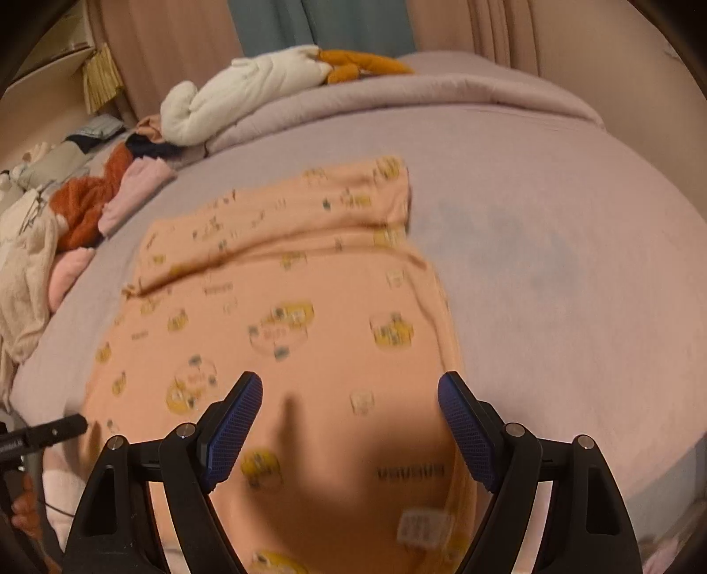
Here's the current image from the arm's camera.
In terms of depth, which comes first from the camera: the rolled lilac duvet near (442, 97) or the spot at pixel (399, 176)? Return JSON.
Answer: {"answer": "spot at pixel (399, 176)"}
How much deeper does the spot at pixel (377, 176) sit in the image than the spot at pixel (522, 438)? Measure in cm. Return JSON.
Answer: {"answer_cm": 19.6}
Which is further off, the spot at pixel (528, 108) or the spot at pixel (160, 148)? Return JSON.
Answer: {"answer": "spot at pixel (160, 148)"}
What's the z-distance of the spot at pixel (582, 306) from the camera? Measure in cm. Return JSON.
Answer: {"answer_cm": 13.9}
